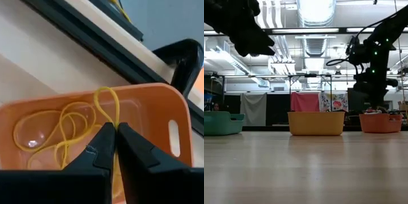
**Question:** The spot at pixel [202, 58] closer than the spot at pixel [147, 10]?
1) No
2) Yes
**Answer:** 2

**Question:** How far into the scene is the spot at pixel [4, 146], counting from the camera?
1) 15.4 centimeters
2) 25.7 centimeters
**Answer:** 1

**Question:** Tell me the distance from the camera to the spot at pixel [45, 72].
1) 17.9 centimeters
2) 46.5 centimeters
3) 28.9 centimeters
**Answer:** 1

